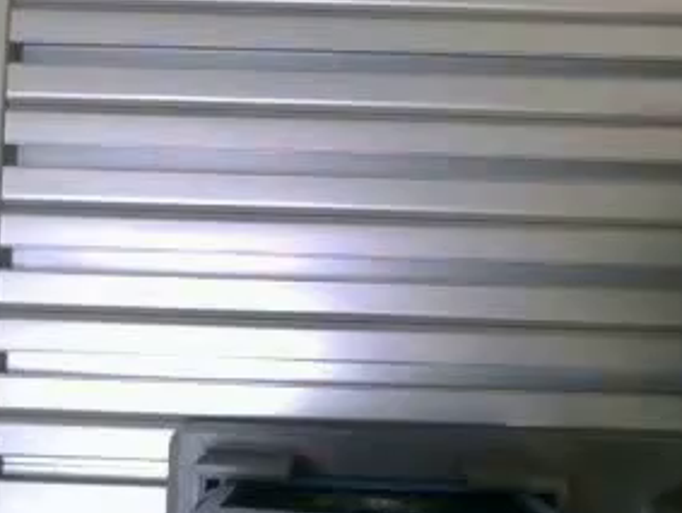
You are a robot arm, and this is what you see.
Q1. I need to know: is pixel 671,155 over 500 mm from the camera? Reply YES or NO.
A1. NO.

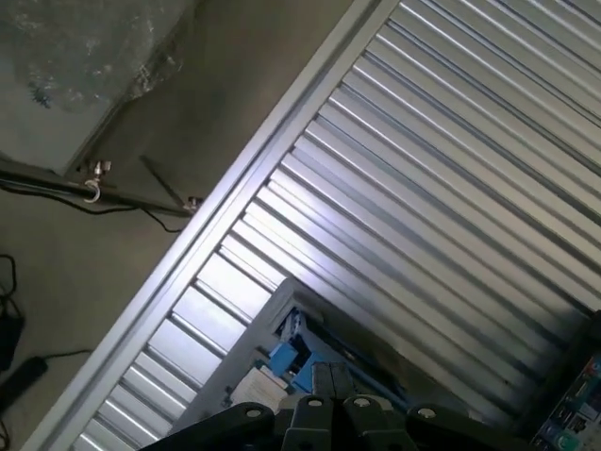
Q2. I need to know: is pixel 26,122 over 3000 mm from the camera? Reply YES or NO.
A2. NO.

